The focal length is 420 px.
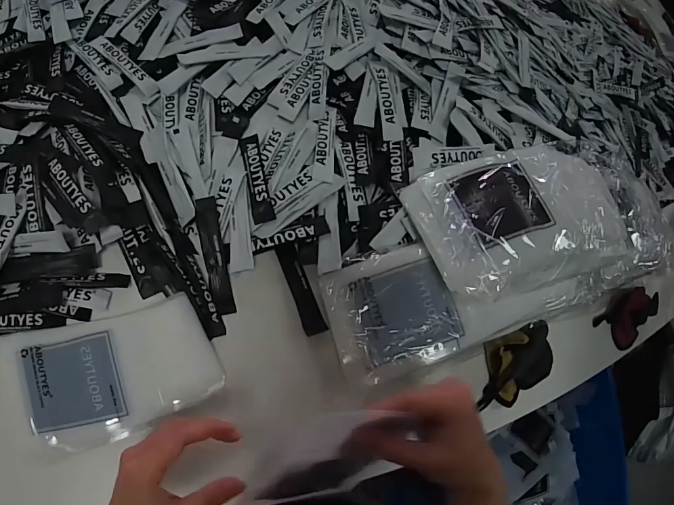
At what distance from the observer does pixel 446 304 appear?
15.72 inches

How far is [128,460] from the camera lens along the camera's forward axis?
0.232 metres

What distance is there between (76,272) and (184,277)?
0.377 feet

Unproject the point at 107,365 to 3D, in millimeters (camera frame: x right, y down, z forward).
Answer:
(-212, 110, 339)

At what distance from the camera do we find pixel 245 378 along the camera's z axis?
15.30 inches

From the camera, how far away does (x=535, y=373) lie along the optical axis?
1.534ft

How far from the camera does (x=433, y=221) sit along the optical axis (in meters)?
0.408

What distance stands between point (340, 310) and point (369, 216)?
0.114 meters

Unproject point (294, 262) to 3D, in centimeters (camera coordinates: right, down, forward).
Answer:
(-4.5, 1.1, 44.4)

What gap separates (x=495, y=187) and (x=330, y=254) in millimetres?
189

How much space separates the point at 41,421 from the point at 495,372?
49.2cm

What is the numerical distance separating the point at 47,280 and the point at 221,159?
9.22 inches

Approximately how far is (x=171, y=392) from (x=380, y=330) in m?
0.207

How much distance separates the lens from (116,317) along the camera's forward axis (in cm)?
36.0

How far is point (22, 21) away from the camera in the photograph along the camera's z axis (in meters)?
0.369

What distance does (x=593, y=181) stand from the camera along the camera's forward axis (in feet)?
1.415

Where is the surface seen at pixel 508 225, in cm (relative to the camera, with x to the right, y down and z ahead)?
(17.1, -2.5, 38.4)

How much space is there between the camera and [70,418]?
1.017ft
